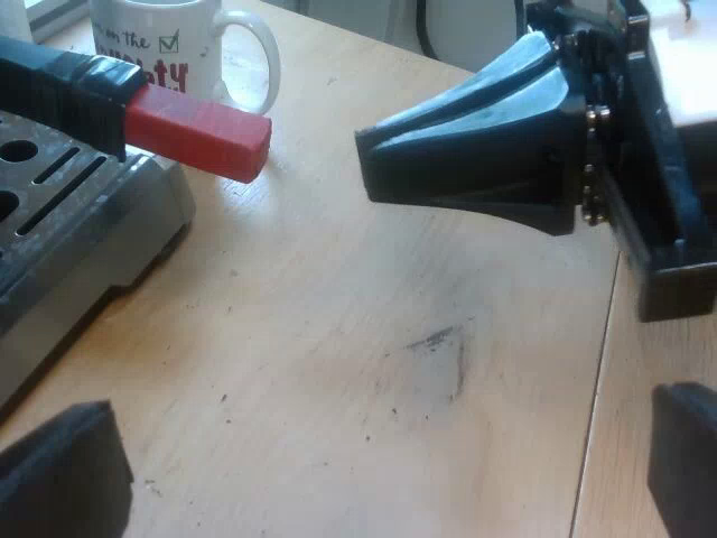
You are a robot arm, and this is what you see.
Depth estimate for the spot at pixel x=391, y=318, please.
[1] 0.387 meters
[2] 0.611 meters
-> 1
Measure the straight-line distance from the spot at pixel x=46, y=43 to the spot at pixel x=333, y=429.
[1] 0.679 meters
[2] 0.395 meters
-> 2
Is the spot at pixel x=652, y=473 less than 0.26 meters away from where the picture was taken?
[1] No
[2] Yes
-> 2
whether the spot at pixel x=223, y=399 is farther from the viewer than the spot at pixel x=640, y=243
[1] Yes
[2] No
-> 1
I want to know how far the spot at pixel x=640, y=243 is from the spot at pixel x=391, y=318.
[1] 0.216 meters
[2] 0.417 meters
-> 1
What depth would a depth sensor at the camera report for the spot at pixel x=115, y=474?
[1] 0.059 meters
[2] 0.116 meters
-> 2
